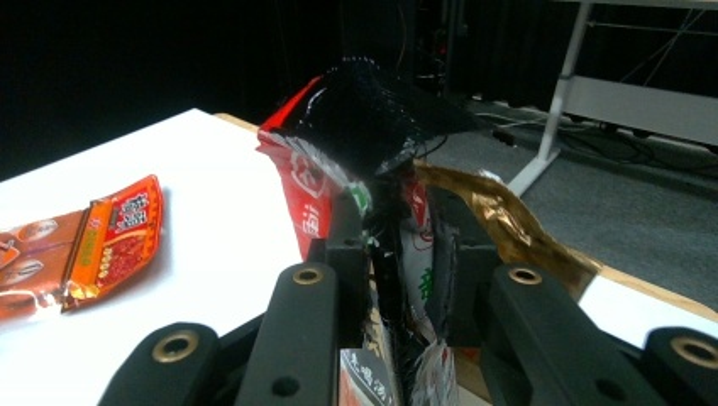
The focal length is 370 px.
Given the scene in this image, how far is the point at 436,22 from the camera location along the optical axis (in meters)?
1.862

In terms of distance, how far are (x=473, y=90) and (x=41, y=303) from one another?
7.226 feet

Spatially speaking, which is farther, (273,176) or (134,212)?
(273,176)

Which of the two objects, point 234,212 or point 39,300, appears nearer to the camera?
point 39,300

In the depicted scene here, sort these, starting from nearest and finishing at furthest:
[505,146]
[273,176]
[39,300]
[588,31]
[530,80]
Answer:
1. [39,300]
2. [273,176]
3. [588,31]
4. [505,146]
5. [530,80]

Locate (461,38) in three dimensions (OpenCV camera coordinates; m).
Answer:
(0.415, -0.663, 1.477)

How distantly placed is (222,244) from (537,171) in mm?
1431

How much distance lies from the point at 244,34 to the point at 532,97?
4.900 ft

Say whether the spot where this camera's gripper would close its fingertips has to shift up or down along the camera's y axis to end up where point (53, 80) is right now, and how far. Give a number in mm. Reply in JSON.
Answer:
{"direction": "up", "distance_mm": 337}

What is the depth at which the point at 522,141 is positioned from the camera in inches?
70.57

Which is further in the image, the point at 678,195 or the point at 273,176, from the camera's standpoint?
the point at 678,195

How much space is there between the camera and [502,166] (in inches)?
64.13

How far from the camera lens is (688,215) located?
1.323 m

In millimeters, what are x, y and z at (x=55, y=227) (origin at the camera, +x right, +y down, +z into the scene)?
(-338, 28, 408)

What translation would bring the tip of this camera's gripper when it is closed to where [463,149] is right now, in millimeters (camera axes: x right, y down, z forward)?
(493, -259, 1650)

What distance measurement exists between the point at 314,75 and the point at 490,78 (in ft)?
3.452

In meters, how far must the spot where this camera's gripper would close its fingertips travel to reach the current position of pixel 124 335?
0.313

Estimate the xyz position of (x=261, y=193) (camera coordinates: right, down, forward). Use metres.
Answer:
(-0.124, -0.011, 0.474)

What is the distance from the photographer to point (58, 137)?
1.033 meters

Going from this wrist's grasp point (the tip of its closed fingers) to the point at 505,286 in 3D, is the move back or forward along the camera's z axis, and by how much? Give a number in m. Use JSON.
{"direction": "back", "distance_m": 0.046}

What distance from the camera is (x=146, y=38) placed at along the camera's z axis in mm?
1157

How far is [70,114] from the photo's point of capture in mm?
1041

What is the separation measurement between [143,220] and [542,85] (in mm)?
2030

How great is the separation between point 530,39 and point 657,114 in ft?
2.525

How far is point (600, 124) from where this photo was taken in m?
1.831

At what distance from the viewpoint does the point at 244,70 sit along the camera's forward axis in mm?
1514

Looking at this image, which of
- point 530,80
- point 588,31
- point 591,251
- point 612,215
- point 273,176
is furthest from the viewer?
point 530,80
